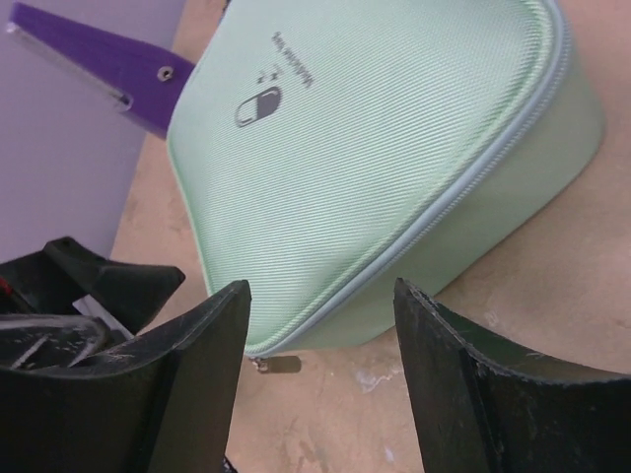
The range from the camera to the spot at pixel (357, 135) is 17.7 cm.
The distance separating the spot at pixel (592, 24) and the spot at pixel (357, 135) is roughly 14.7 cm.
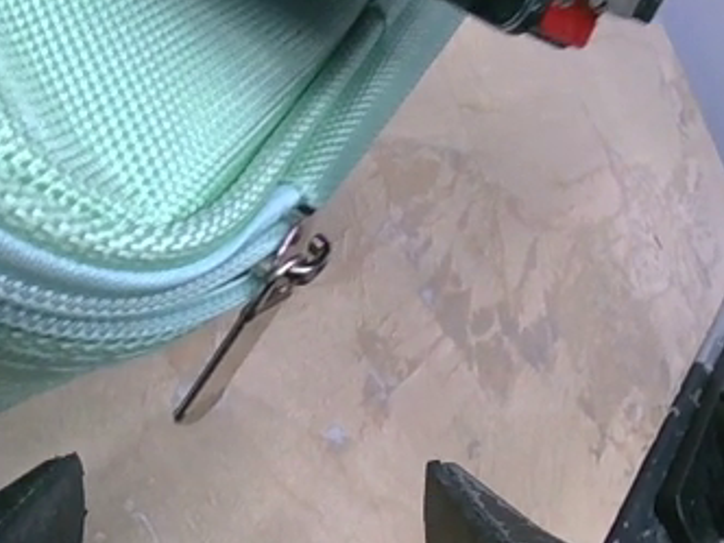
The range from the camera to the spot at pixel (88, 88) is 9.4 cm.
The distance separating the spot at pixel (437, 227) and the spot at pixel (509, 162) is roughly 7.9 cm.
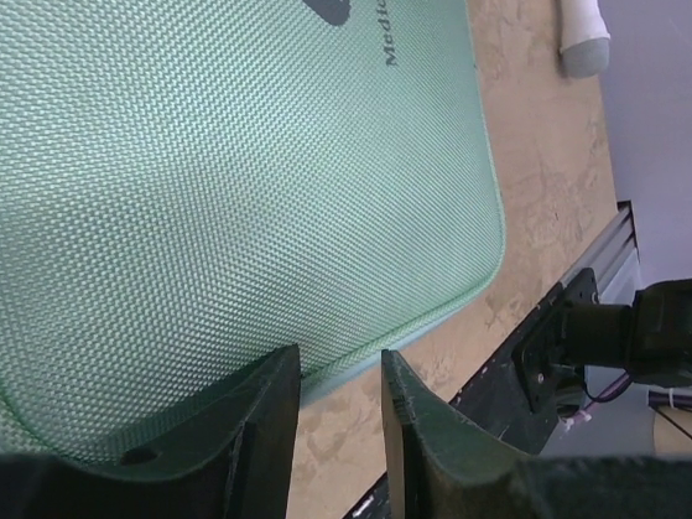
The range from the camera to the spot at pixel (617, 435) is 60.2 cm.
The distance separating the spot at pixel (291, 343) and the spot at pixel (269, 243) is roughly 3.1 cm.
